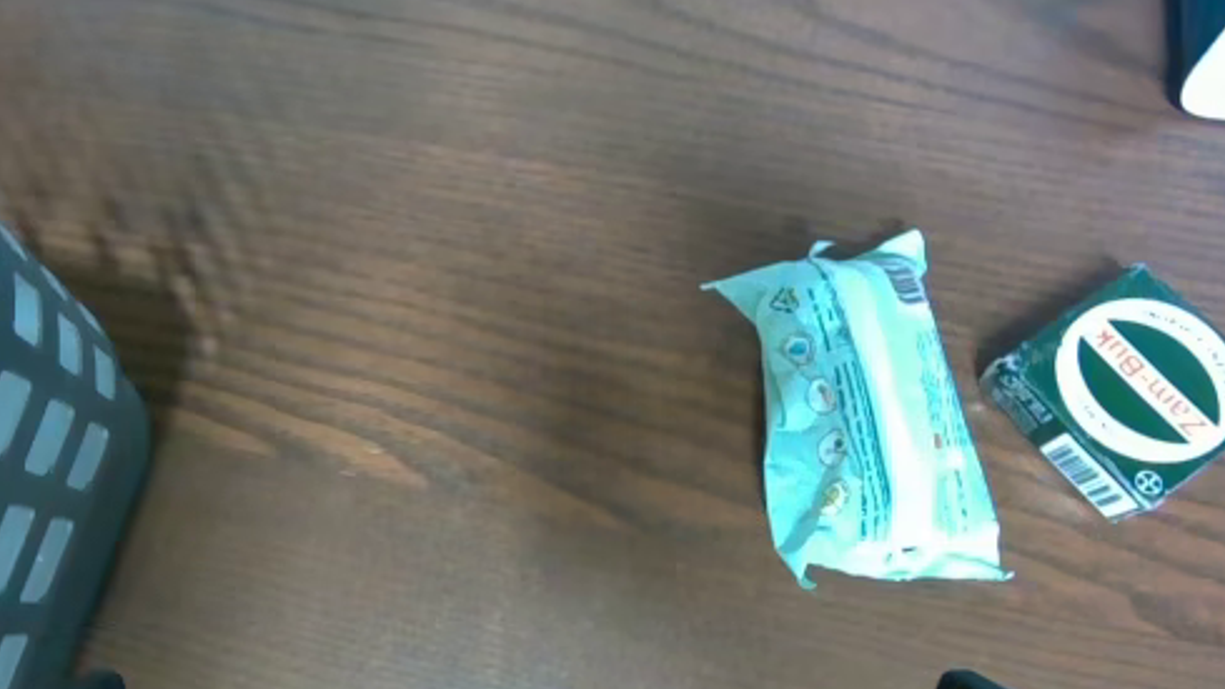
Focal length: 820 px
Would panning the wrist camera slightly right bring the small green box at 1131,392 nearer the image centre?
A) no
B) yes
B)
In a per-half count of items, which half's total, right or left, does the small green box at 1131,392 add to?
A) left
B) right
B)
